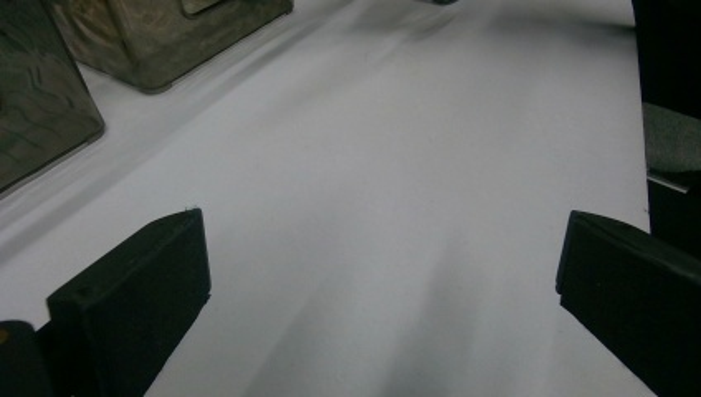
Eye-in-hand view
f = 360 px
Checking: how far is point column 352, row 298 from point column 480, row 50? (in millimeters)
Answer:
It's about 230 mm.
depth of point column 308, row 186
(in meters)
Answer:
0.175 m or so.
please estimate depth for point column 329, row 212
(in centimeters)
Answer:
Depth: 16.7 cm.
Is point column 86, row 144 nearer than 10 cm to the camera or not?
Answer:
no
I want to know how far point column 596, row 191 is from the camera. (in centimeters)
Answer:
That's 19.2 cm.
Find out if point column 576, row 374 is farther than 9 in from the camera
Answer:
no
